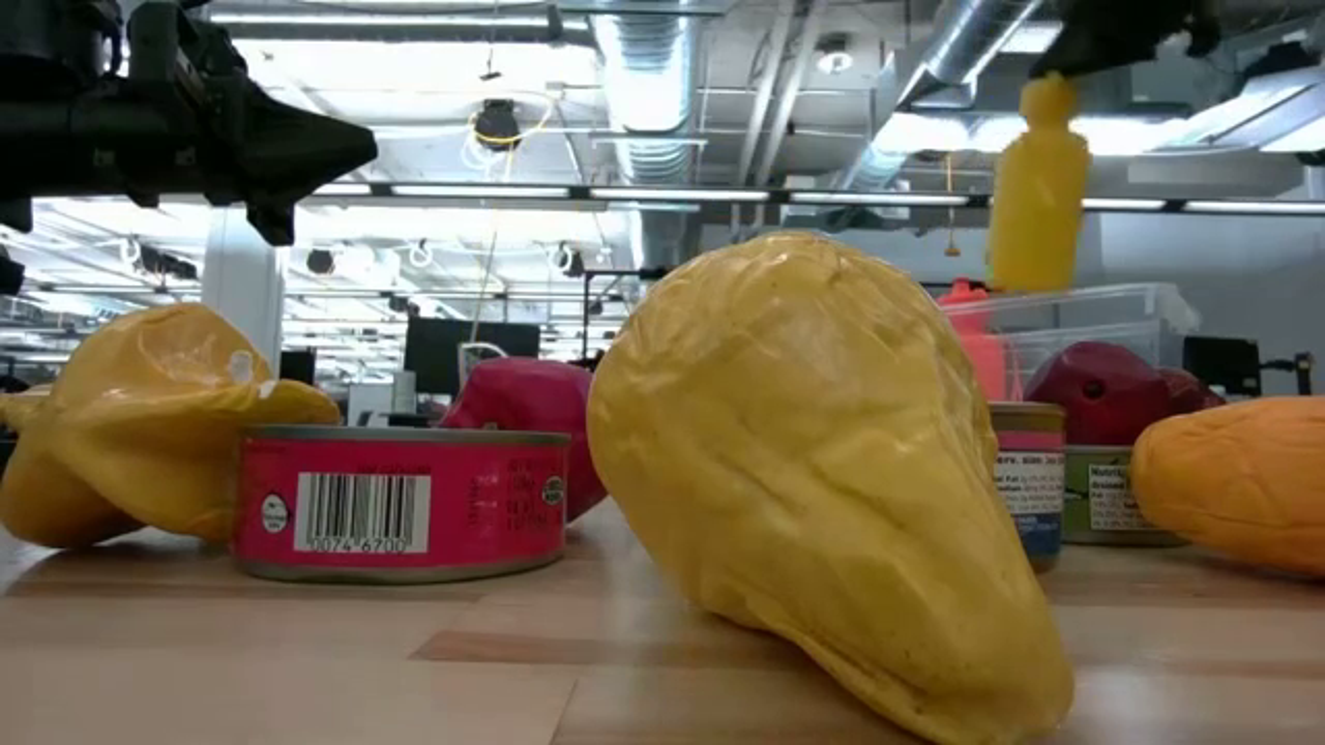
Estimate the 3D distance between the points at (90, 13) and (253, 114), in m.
0.118
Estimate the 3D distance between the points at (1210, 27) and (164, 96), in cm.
70.6
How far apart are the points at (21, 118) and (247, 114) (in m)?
0.115
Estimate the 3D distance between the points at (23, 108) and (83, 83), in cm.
5.6
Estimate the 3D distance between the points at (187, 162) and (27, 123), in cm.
8.0
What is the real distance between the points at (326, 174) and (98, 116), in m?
0.117
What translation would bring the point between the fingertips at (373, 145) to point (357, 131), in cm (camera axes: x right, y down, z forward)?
-0.6, -0.5, -1.1
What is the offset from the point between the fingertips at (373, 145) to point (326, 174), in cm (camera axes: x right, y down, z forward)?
-2.9, 2.0, -0.4
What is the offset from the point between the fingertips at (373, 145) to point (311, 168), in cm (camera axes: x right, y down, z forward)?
-3.9, 1.6, -0.3
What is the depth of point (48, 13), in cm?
38.7
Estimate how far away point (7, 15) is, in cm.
37.8
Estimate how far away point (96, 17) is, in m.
0.414
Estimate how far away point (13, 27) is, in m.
0.378
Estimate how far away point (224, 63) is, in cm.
43.8
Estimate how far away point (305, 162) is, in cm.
41.7
